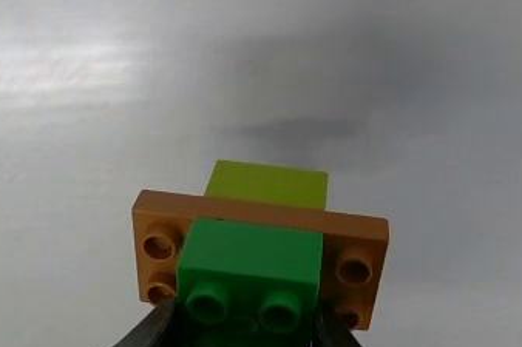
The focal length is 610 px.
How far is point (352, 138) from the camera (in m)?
0.226
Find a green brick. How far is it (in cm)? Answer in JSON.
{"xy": [247, 278], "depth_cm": 13.1}
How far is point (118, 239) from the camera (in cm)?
24.0
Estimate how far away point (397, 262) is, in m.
0.259
